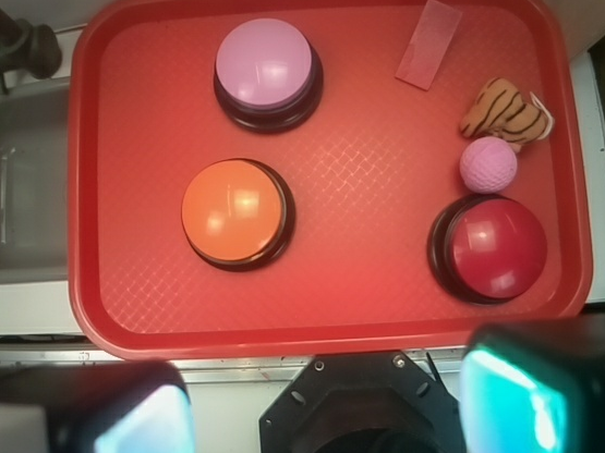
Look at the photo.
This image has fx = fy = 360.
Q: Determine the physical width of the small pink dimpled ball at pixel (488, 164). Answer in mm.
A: 40 mm
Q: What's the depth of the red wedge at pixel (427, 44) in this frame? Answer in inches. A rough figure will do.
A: 11 in
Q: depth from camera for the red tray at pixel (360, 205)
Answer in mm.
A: 289 mm
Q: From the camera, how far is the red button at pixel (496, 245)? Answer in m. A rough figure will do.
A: 0.25 m
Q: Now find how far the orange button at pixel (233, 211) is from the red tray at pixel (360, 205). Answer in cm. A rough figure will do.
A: 10 cm
